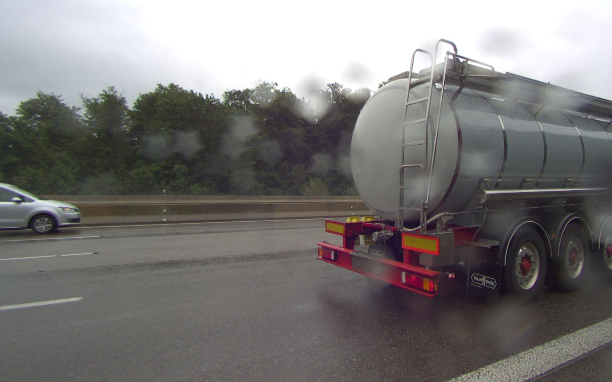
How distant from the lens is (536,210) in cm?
587

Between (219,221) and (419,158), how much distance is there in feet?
47.4

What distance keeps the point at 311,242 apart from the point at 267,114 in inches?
2864

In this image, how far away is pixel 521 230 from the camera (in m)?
4.57

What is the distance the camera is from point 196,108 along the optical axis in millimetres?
65185

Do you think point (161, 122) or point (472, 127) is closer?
point (472, 127)

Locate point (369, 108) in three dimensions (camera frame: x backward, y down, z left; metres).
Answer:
(-4.63, -1.07, -0.86)

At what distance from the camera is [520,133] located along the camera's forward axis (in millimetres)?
4851

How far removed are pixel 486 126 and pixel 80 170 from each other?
75.6 m

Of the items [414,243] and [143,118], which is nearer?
[414,243]

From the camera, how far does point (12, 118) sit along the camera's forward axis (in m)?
58.2

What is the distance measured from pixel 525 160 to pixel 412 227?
243 cm

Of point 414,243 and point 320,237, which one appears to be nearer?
point 414,243

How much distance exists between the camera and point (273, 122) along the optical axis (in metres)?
75.9

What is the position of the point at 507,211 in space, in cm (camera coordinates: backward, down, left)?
(-509, 29, -301)

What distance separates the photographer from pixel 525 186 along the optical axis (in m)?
5.16

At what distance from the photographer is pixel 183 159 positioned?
67857 mm

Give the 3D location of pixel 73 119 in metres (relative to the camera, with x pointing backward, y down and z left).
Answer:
(-79.07, -15.22, 51.79)

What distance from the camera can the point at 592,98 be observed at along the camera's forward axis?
6.09 m

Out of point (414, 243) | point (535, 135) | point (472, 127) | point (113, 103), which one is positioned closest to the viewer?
point (414, 243)

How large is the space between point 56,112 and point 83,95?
19.1 feet

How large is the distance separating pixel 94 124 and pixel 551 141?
78.9 metres

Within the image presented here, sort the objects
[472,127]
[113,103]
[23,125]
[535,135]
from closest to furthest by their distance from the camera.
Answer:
[472,127] < [535,135] < [23,125] < [113,103]
